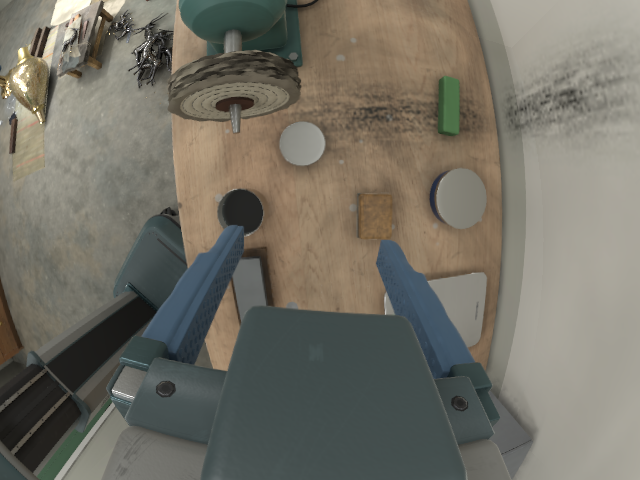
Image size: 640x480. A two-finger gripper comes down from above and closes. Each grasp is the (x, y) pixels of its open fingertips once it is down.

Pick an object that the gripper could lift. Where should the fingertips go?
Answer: [[429, 104], [462, 105]]

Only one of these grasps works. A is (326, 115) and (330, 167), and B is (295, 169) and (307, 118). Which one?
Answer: B

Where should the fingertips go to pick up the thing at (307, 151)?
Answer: [[275, 145], [329, 142]]

